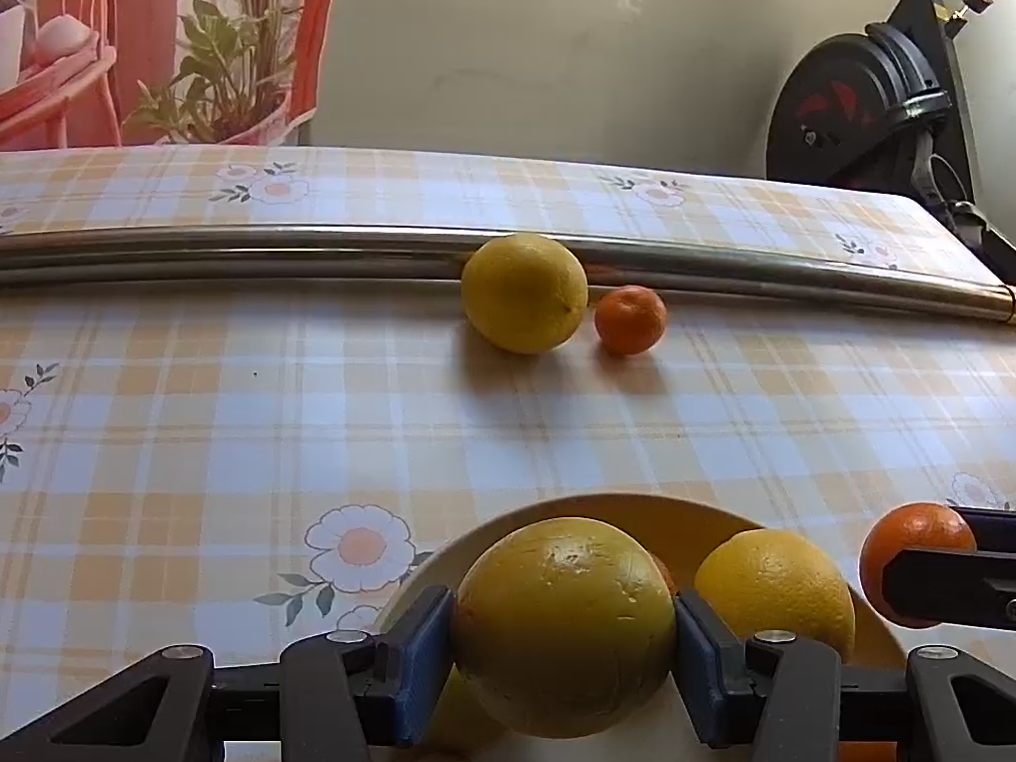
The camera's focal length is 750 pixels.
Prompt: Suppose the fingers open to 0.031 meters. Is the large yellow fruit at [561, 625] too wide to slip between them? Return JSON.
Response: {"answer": true}

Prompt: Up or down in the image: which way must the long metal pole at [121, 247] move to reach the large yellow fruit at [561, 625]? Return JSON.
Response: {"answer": "down"}

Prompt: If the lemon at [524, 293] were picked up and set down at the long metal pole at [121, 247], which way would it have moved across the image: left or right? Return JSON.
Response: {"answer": "left"}

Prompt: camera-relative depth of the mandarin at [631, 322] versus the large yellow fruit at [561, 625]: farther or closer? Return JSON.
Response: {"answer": "farther"}

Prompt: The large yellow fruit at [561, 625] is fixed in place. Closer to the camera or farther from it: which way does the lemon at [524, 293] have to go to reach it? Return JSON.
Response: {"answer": "closer"}

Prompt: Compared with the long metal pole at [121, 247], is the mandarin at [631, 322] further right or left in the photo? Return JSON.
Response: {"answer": "right"}

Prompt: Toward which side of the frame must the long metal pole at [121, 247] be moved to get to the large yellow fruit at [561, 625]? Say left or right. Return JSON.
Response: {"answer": "right"}

